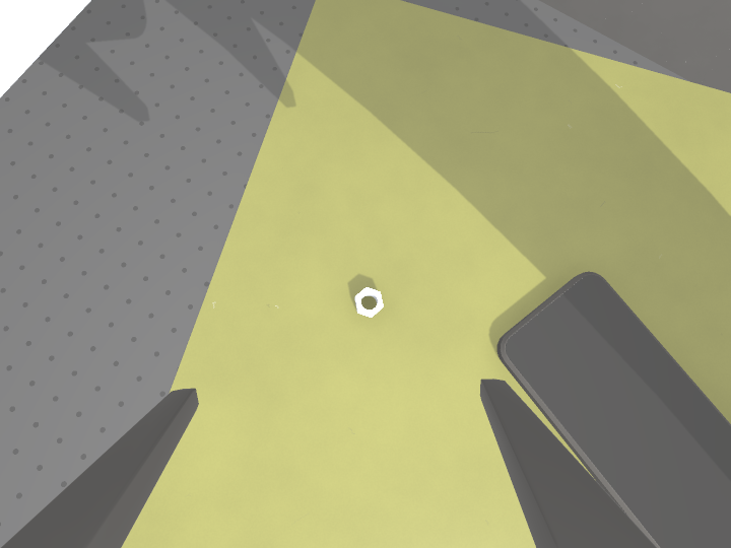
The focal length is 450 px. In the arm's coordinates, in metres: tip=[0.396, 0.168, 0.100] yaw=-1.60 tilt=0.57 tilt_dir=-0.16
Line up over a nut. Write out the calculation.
Nut: pixel (375, 295)
Spot straight below the gripper: (338, 385)
Error right in the image ≈ 0.019 m
Error up in the image ≈ 0.042 m
Image right, in the arm's axes = (cos(yaw), sin(yaw)) = (cos(-1.60), sin(-1.60)) = (-0.029, -1.000)
Image up, in the arm's axes = (-sin(yaw), cos(yaw)) = (1.000, -0.029)
Move = error right × image right + error up × image up = 0.019 × (-0.029, -1.000) + 0.042 × (1.000, -0.029) = (0.041, -0.020) m
Goal = tip + move = (0.396, 0.168) + (0.041, -0.020) = (0.437, 0.148) m
Length of the move = √(0.041² + (-0.020)²) = 0.046 m
Lined up to begin with (within 0.02 m)? 0.046 ≥ 0.02, so no
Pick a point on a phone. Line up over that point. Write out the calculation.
Phone: pixel (626, 412)
Spot straight below the gripper: (338, 385)
Error right in the image ≈ 0.138 m
Error up in the image ≈ -0.018 m
Image right, in the arm's axes = (cos(yaw), sin(yaw)) = (cos(-1.60), sin(-1.60)) = (-0.029, -1.000)
Image up, in the arm's axes = (-sin(yaw), cos(yaw)) = (1.000, -0.029)
Move = error right × image right + error up × image up = 0.138 × (-0.029, -1.000) + (-0.018) × (1.000, -0.029) = (-0.022, -0.137) m
Goal = tip + move = (0.396, 0.168) + (-0.022, -0.137) = (0.374, 0.031) m
Length of the move = √((-0.022)² + (-0.137)²) = 0.139 m
Lined up to begin with (within 0.02 m)? 0.139 ≥ 0.02, so no
